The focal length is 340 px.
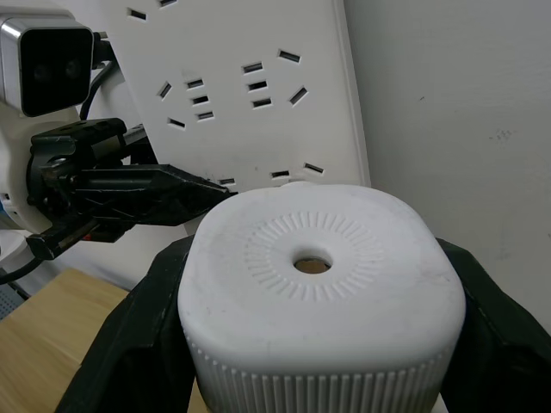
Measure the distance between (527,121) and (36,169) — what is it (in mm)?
213

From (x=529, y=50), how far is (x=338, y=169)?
0.084m

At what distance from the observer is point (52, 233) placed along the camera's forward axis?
0.457ft

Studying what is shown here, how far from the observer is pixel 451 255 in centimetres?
7.7

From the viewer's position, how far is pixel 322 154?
129mm

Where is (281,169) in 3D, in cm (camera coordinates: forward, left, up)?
(13.6, -0.3, 1.5)

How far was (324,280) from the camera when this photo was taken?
67 mm

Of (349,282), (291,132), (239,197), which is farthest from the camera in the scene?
(291,132)

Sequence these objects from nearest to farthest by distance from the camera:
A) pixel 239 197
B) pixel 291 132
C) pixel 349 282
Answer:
pixel 349 282 < pixel 239 197 < pixel 291 132

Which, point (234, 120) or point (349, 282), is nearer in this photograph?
point (349, 282)

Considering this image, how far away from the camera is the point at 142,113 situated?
14.1 cm

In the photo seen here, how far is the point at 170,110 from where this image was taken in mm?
136

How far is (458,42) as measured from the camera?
0.433 feet

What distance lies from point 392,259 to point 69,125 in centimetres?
16.8

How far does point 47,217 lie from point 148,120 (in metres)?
0.071

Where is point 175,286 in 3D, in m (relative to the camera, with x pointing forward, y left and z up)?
(0.068, 0.020, -0.016)

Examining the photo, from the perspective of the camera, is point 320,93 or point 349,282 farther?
point 320,93

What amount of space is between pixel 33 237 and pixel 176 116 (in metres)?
0.079

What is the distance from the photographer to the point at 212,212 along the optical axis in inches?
3.39

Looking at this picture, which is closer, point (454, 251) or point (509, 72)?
point (454, 251)

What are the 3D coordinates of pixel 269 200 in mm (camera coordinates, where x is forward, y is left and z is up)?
(88, 1, 2)

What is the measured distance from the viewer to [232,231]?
7.7cm
